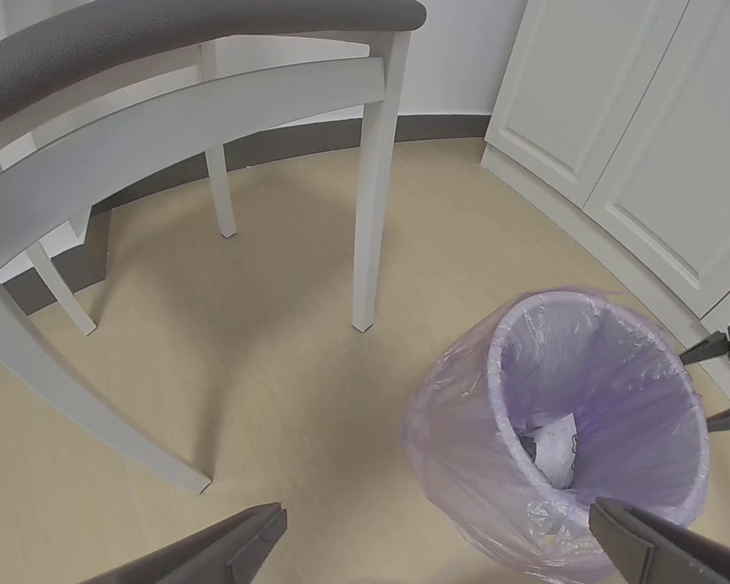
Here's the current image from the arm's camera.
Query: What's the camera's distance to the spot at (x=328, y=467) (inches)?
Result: 15.1
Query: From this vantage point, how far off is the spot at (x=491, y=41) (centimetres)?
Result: 91.2
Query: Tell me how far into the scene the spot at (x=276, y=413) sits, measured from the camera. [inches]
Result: 16.9
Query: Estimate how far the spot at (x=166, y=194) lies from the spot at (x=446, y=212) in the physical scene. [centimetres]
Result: 69.8
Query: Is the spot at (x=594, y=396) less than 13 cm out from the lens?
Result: Nope
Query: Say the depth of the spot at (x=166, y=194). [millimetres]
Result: 788
